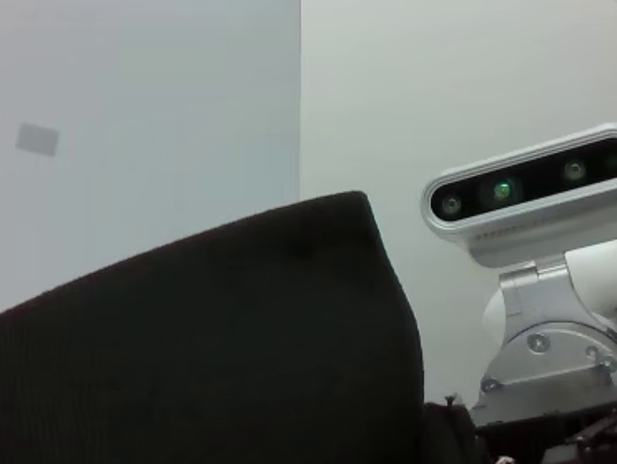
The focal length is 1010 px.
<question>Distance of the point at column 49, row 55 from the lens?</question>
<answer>0.75m</answer>
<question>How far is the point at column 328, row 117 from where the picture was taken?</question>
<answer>1.97m</answer>
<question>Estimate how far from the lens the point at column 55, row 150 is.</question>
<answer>0.75m</answer>
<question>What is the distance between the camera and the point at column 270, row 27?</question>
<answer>0.77m</answer>
